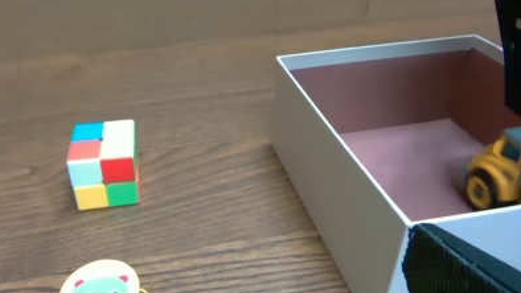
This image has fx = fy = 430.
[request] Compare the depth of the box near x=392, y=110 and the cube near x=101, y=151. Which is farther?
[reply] the box
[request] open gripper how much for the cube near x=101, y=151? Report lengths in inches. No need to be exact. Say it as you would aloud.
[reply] two inches
